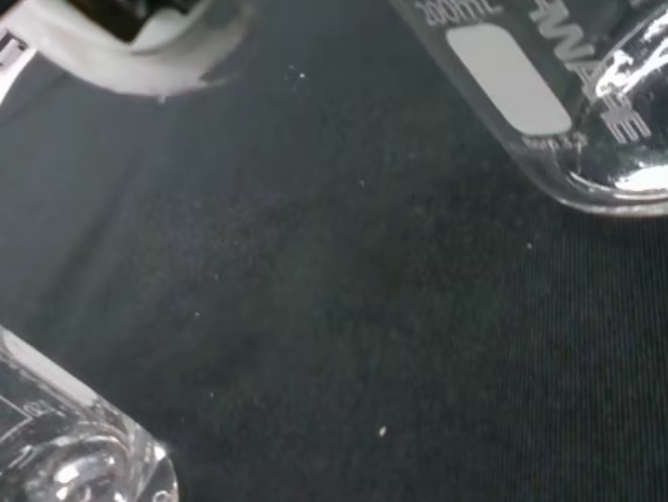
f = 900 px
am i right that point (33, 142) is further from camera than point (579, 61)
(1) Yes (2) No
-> 1
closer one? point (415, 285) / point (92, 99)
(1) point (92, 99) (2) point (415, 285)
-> 2
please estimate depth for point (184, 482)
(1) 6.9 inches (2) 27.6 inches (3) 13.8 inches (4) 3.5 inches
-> 1
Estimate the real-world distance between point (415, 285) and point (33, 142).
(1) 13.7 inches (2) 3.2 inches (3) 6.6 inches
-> 1
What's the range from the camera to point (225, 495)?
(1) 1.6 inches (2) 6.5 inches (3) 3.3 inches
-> 2
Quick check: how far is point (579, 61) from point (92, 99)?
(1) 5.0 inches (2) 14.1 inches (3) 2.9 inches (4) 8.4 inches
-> 2
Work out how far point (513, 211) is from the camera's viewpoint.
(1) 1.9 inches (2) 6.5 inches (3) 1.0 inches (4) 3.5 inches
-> 2
